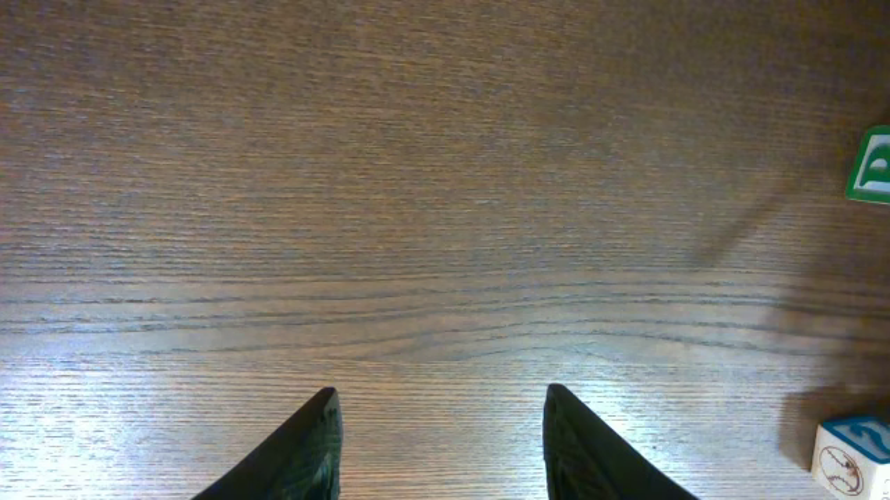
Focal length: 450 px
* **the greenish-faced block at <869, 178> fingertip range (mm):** 208
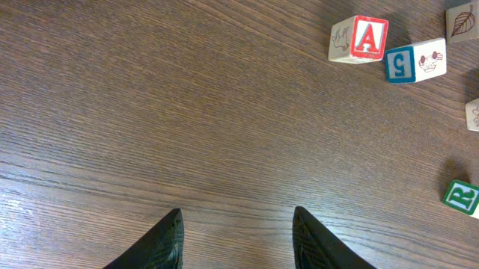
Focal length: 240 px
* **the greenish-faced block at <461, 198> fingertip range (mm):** 283
